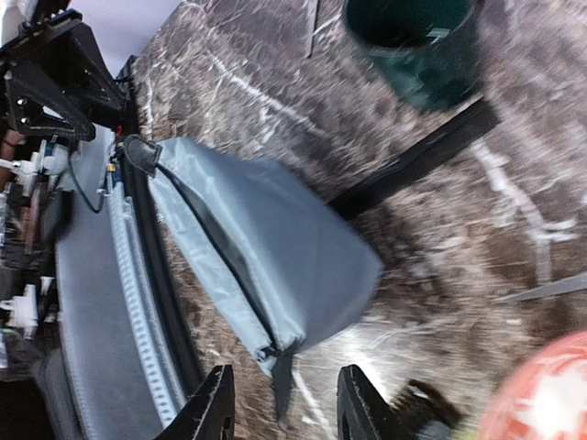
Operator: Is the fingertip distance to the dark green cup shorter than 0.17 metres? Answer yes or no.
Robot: No.
